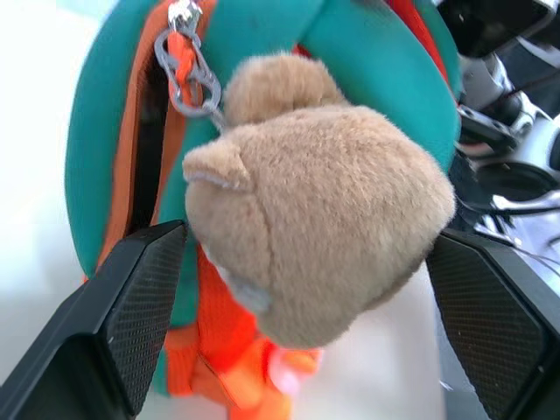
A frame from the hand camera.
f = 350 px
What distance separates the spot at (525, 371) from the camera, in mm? 61mm
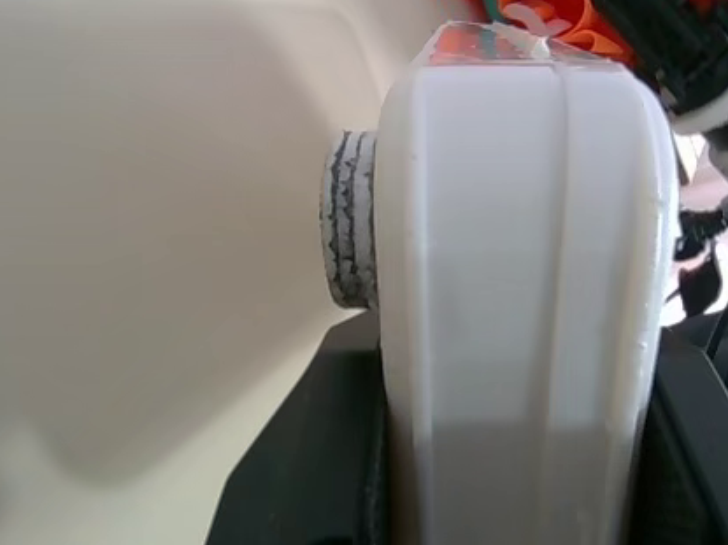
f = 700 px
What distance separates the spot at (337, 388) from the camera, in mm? 68mm
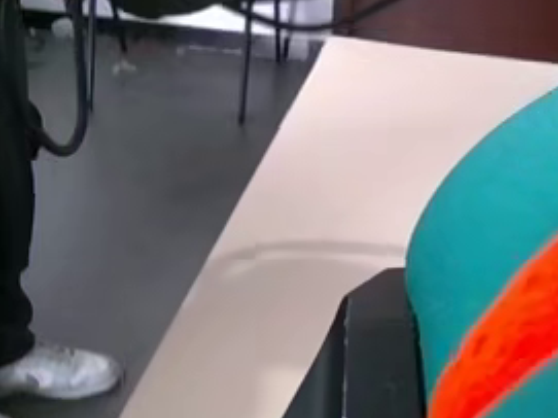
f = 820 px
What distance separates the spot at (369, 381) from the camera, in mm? 70mm
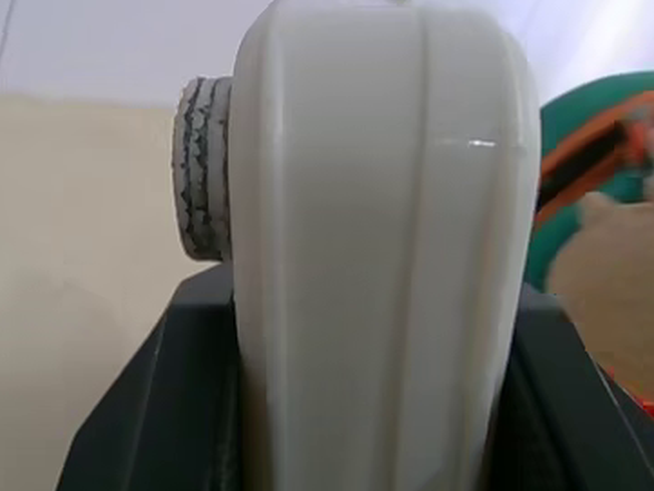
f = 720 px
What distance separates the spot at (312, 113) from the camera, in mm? 63mm
